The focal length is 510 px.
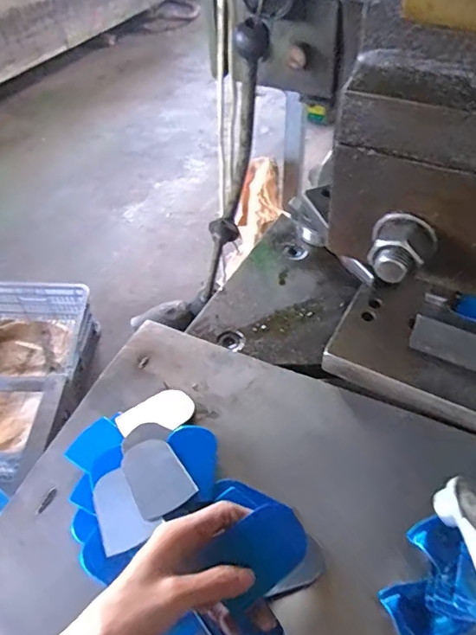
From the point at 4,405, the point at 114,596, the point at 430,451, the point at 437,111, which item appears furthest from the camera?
the point at 4,405

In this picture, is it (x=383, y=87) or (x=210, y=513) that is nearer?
(x=383, y=87)

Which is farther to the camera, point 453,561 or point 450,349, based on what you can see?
point 450,349

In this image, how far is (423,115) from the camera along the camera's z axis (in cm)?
25.3

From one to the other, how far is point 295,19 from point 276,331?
355 millimetres

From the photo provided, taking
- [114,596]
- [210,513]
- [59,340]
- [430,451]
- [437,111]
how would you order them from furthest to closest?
[59,340], [430,451], [210,513], [114,596], [437,111]

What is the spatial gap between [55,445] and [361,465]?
10.75 inches

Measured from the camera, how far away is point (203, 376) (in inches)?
19.81

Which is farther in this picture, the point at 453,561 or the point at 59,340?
the point at 59,340

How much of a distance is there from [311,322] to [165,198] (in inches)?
77.17

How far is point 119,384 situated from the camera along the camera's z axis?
0.501 meters

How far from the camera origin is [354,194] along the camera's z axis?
300 millimetres

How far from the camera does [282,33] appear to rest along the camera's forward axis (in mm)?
592

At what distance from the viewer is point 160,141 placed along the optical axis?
274.2 centimetres

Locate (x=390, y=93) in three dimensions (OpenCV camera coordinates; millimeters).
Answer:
(78, -114, 259)

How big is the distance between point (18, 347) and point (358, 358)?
1417 mm

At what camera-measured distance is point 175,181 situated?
2396 millimetres

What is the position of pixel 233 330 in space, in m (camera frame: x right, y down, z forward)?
(-0.005, 0.014, 0.547)

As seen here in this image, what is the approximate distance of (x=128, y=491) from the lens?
16.10 inches

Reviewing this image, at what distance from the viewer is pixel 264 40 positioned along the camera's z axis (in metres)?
0.553

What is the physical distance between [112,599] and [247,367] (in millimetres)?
258

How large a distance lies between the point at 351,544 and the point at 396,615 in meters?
0.060

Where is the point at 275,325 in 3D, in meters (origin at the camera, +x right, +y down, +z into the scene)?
(0.041, 0.009, 0.550)
